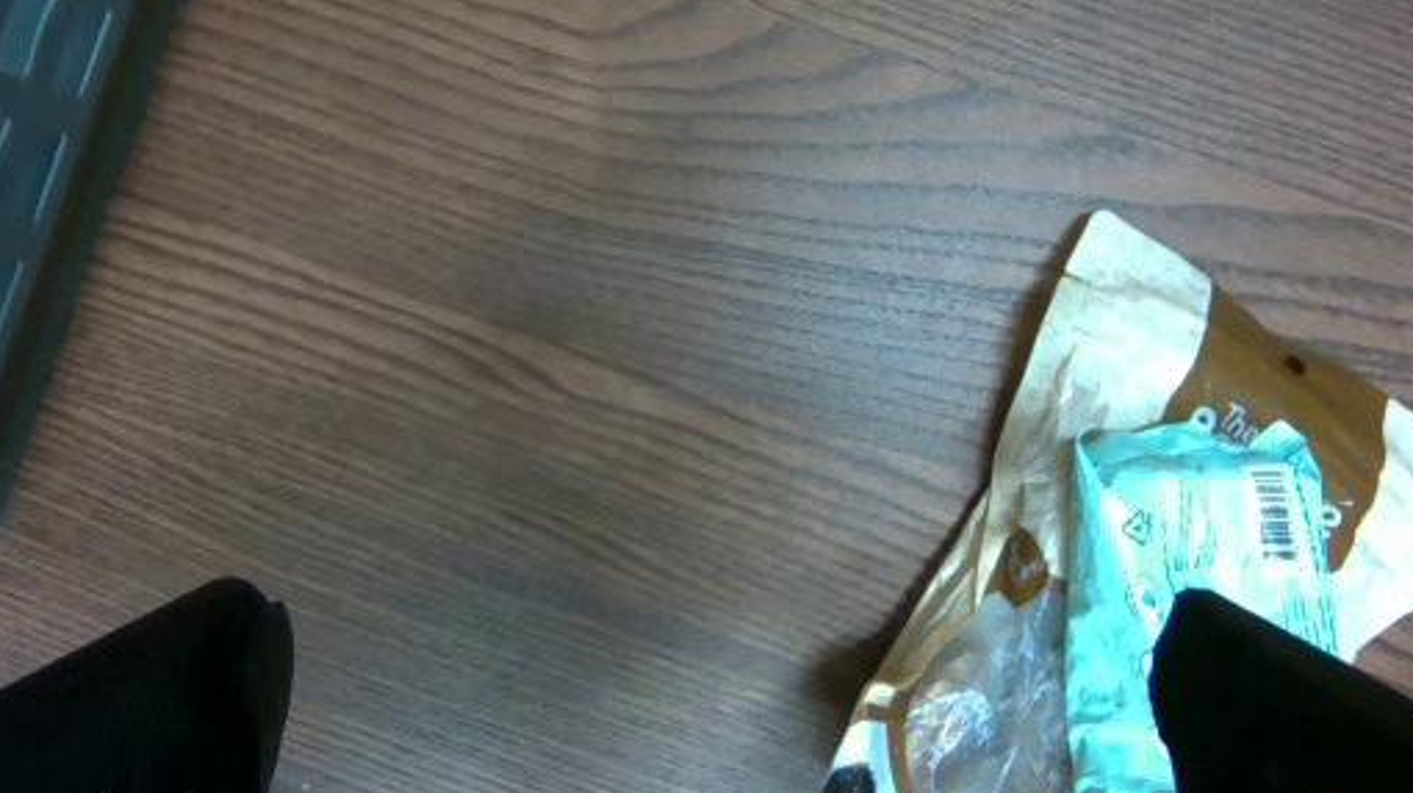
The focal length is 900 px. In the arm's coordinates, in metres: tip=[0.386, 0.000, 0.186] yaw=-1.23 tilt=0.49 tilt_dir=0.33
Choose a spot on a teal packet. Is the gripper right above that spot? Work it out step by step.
Teal packet: pixel (1195, 506)
Going straight down, the gripper lands at: (698, 441)
Offset right in the picture: about 0.133 m
Offset up in the picture: about -0.011 m
Picture right, in the arm's axes = (cos(yaw), sin(yaw)) = (cos(-1.23), sin(-1.23)) = (0.334, -0.942)
Picture up, in the arm's axes = (-sin(yaw), cos(yaw)) = (0.942, 0.334)
Move = offset right * picture right + offset up * picture up = 0.133 * (0.334, -0.942) + (-0.011) * (0.942, 0.334) = (0.034, -0.129) m
New position = tip + move = (0.386, 0.000) + (0.034, -0.129) = (0.420, -0.129) m
Distance to move = sqrt(0.034^2 + (-0.129)^2) = 0.133 m
Lined up (within 0.02 m)? 0.133 >= 0.02, so no
